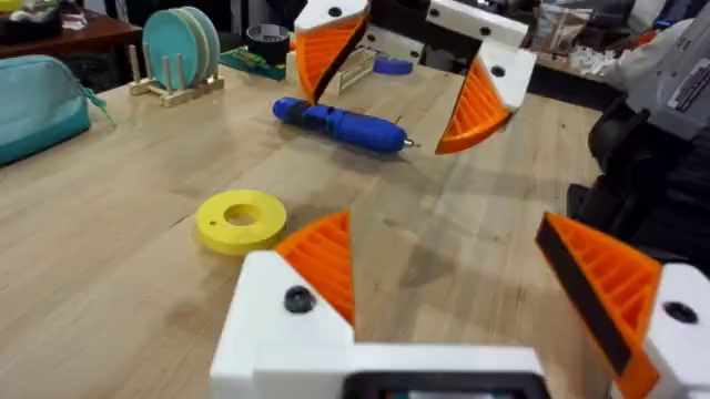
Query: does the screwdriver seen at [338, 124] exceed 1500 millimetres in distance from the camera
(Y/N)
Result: N.
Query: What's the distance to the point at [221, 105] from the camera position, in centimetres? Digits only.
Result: 65.2
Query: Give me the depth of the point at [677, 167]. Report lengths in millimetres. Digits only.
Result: 358
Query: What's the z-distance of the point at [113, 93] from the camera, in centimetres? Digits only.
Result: 64.1
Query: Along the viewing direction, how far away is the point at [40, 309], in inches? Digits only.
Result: 12.4
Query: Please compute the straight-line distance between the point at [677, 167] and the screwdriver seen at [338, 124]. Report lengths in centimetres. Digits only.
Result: 38.9
